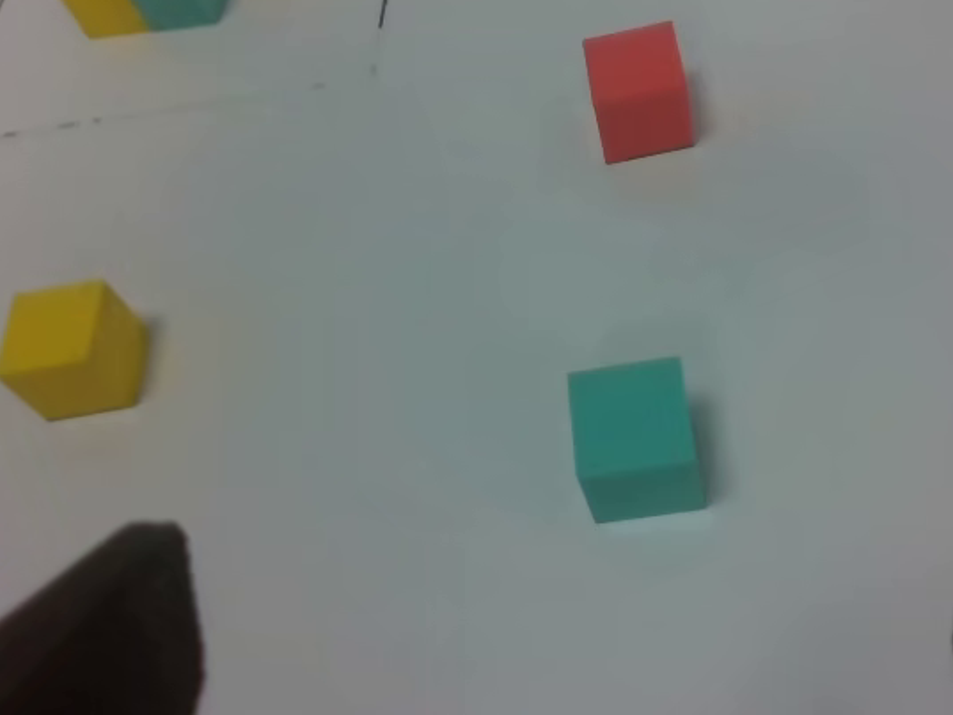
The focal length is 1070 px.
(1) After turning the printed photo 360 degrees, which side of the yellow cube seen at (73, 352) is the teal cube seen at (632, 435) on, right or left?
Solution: right
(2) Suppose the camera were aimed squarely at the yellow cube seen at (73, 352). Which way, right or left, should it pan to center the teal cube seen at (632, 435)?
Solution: right
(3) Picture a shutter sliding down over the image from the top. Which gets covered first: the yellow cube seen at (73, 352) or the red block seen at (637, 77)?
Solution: the red block
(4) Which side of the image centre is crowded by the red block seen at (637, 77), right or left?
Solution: right
